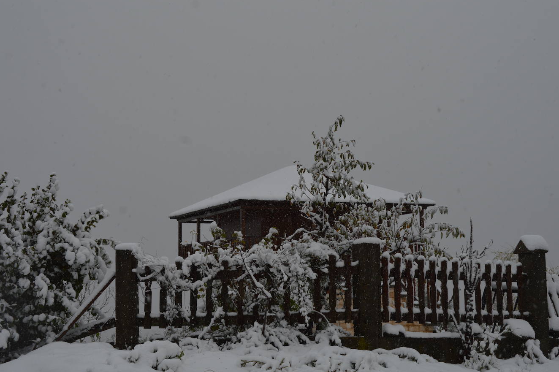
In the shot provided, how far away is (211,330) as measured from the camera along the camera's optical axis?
6.35 metres

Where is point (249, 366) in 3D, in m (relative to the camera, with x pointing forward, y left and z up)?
(5.11, 0.32, -1.95)

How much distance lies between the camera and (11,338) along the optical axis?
19.0 ft

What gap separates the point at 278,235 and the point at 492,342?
10.2 metres

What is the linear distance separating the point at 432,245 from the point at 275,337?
4345 millimetres

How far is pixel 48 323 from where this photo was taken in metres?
6.27

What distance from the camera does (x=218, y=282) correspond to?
6583 millimetres

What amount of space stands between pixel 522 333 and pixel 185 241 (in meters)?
5.71

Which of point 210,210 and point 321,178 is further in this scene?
point 210,210

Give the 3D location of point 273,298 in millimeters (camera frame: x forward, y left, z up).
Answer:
(6579, 84, -1565)

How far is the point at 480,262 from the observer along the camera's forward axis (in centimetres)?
721

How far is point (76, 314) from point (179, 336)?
52.9 inches

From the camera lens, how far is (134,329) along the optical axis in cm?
615

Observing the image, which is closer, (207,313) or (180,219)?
(207,313)

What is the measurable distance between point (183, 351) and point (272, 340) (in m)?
1.14

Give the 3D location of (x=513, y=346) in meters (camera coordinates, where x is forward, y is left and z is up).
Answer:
(7.27, -3.61, -2.48)

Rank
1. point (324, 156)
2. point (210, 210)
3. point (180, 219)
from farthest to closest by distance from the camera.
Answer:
point (180, 219)
point (210, 210)
point (324, 156)

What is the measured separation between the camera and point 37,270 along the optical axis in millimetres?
6301

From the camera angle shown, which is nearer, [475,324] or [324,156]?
[475,324]

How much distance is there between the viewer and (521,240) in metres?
7.92

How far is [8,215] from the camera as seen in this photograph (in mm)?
6367

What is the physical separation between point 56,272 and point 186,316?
1.89 meters

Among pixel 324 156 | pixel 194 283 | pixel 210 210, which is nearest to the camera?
pixel 194 283
